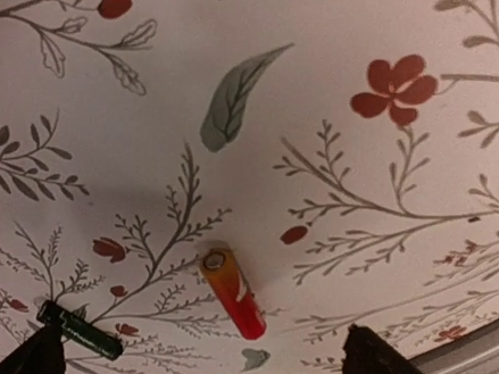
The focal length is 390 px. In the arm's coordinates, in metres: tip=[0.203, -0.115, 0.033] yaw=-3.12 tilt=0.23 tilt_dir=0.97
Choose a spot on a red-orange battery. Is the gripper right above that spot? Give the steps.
Red-orange battery: at (219, 268)
Where the gripper would land: (214, 282)
Offset right in the picture ≈ 0.001 m
Offset up in the picture ≈ 0.005 m
Picture right, in the arm's axes = (cos(yaw), sin(yaw)) = (cos(-3.12), sin(-3.12)) = (-1.000, -0.022)
Picture up, in the arm's axes = (-sin(yaw), cos(yaw)) = (0.022, -1.000)
Move = offset right × picture right + offset up × picture up = 0.001 × (-1.000, -0.022) + 0.005 × (0.022, -1.000) = (-0.001, -0.005) m
New position = tip + move = (0.203, -0.115) + (-0.001, -0.005) = (0.202, -0.120) m
Length of the move = √((-0.001)² + (-0.005)²) = 0.005 m
Lined up (within 0.02 m)? 0.005 < 0.02, so yes
